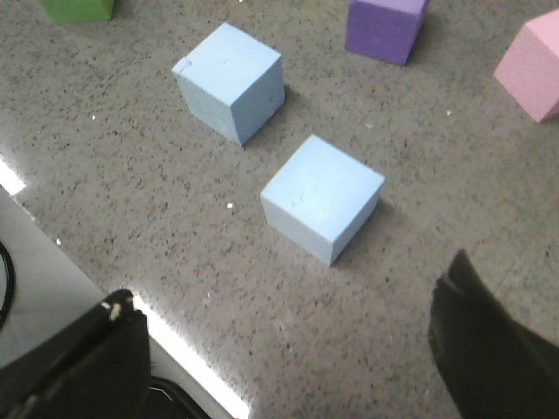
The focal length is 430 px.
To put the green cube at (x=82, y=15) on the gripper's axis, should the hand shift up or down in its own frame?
up
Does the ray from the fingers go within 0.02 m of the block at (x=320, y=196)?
no
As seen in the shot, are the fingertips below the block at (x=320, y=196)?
yes
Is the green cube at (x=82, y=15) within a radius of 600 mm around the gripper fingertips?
yes
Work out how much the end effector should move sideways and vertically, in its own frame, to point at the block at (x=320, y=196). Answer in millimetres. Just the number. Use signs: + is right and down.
(24, 25)
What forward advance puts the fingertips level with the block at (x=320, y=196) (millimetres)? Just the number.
162
